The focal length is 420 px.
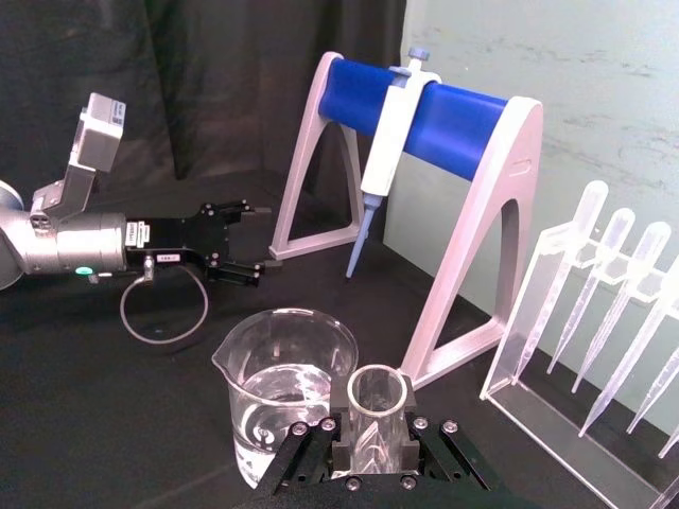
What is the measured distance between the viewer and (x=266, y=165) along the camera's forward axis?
0.928m

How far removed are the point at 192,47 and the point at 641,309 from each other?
2.874ft

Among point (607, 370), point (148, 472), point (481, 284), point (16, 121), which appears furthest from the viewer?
point (481, 284)

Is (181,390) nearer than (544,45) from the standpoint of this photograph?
Yes

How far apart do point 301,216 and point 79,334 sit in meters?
0.392

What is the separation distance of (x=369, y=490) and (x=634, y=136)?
27.48 inches

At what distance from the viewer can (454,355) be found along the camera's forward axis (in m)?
0.445

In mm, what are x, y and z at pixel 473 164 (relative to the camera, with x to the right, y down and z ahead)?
(114, -77, 353)

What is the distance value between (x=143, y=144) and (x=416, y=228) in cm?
62.1

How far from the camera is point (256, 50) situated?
797 mm

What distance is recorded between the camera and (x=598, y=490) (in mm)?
338

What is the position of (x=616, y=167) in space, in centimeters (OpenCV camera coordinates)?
(42.5, -13.5, 63.2)

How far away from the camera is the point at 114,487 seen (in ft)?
1.042

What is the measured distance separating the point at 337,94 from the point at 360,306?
26.1cm

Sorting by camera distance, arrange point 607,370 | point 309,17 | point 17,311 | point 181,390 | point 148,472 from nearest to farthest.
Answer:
point 148,472 < point 181,390 < point 17,311 < point 607,370 < point 309,17

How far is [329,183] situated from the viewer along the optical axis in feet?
3.337

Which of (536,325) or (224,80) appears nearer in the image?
(536,325)

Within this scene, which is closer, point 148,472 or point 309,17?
point 148,472

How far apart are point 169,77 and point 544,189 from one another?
2.278 ft

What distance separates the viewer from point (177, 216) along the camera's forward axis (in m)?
0.704

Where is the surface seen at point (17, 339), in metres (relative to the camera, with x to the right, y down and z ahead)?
(-0.338, 0.089, 0.435)

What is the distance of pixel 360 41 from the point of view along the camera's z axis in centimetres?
83.8

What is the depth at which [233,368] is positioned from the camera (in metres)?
0.306
